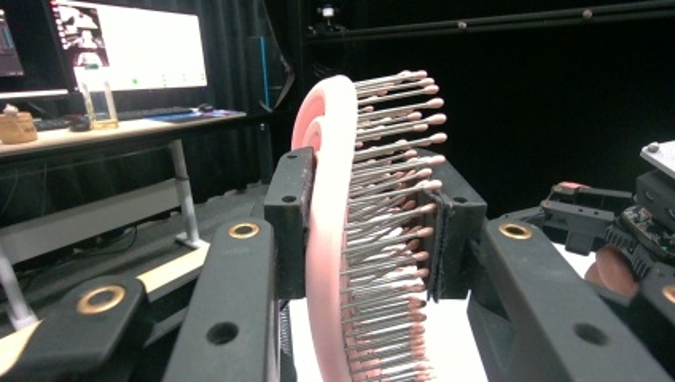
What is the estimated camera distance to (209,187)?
240.8 centimetres

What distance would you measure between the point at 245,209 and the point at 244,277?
234.3 cm

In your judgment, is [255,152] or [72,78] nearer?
[72,78]

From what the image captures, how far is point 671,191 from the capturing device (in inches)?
8.81

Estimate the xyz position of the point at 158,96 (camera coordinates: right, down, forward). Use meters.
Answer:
(-0.926, -0.491, 1.777)

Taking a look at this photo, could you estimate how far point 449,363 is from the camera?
0.315 metres

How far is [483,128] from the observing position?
3.855 feet

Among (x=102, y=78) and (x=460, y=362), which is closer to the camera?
(x=460, y=362)

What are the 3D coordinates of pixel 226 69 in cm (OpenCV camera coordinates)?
(-74.4, -82.1, 231.7)

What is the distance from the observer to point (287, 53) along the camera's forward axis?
4.803 feet

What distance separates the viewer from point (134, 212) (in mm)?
1669

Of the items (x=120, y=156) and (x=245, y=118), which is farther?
(x=120, y=156)

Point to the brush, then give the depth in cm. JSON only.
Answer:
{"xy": [328, 198], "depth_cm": 8.7}

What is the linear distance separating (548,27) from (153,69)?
1.562m

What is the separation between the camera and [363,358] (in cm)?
9.4

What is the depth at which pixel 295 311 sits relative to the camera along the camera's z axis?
0.390 meters

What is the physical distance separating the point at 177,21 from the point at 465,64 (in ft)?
4.338

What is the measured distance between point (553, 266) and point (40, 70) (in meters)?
1.726
